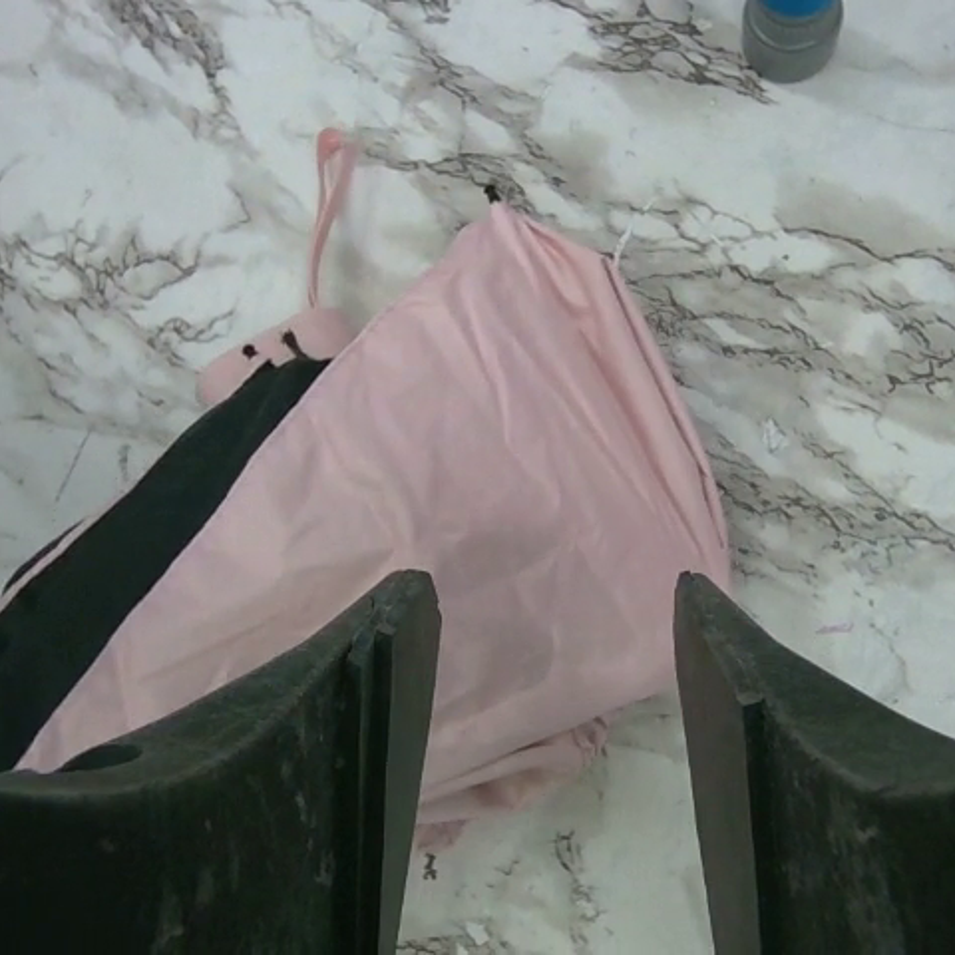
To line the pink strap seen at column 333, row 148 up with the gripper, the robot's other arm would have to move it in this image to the right.
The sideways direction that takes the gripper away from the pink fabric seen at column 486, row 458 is right.
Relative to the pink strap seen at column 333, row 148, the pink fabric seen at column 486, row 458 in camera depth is closer.
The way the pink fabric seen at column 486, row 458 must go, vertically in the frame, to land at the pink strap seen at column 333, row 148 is up.
